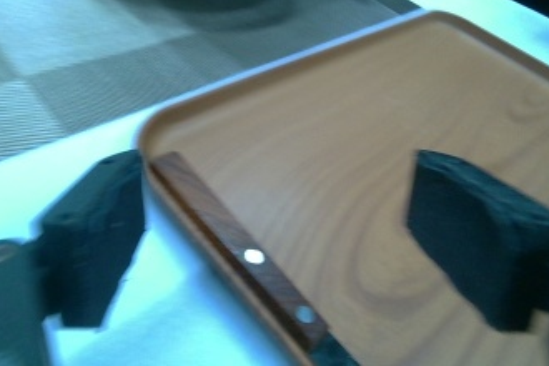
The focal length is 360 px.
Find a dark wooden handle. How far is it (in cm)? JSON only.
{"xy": [305, 325], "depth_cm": 12.6}
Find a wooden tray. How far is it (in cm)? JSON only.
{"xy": [300, 140], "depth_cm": 20.6}
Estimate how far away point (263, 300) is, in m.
0.13
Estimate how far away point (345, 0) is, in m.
0.36
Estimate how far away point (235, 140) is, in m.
0.20
